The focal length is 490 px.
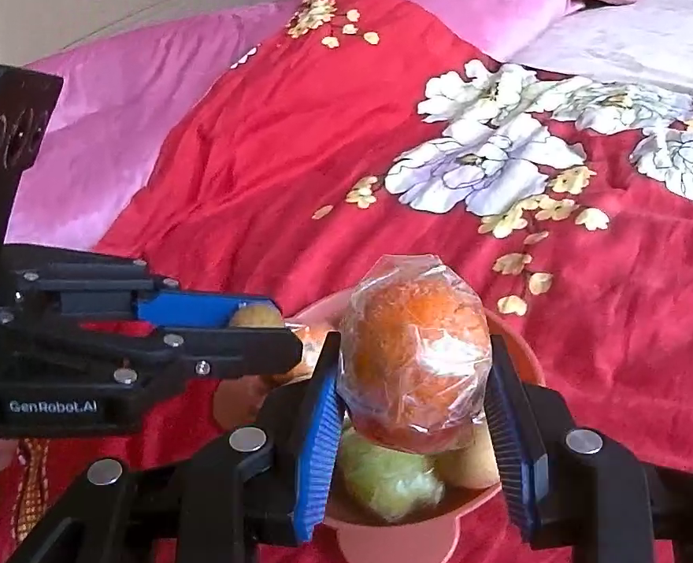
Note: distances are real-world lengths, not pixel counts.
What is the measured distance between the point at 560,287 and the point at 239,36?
1.499 ft

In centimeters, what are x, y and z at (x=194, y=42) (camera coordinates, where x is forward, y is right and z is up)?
(49.4, -18.5, 26.8)

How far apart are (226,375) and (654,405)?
0.18 metres

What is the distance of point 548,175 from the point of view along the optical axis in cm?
33.1

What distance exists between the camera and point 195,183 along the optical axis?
443 mm

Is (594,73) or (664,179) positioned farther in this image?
(594,73)

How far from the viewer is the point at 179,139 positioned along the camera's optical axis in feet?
1.42

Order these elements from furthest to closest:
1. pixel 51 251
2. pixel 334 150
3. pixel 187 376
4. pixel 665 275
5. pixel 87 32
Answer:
pixel 87 32 > pixel 334 150 > pixel 665 275 > pixel 51 251 > pixel 187 376

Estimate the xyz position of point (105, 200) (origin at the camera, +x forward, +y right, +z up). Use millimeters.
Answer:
(433, -241, 73)

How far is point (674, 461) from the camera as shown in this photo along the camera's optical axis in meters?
0.15

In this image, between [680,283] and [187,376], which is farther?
[680,283]

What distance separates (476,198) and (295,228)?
0.449 ft

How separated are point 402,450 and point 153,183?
407 millimetres

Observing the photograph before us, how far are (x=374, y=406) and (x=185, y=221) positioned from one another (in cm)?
37.9

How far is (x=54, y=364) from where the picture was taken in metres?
0.12

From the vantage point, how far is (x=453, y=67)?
1.651 feet

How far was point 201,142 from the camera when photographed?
0.44 meters

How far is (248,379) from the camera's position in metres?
0.26

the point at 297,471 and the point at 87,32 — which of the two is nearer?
the point at 297,471

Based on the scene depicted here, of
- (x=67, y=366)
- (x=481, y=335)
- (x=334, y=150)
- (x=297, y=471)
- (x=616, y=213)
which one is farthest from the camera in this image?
(x=334, y=150)

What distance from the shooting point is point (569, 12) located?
30.54 inches

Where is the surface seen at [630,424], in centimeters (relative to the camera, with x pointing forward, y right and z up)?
(17.5, 11.8, -6.5)

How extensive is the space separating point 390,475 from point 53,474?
216 millimetres
